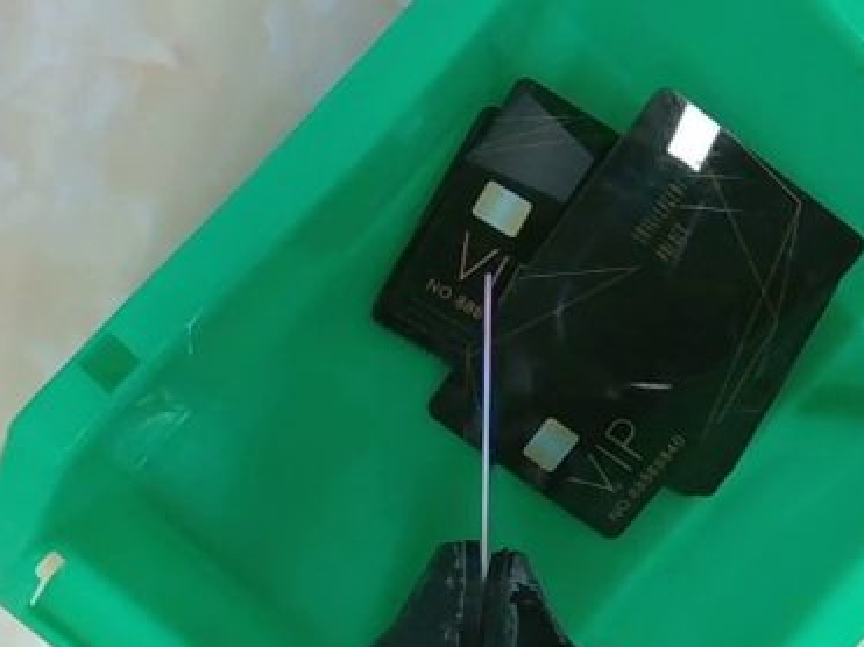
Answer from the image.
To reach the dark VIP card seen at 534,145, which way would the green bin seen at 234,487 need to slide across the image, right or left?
Right.
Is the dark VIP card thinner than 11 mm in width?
No.
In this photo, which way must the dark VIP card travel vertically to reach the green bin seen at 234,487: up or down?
Down.
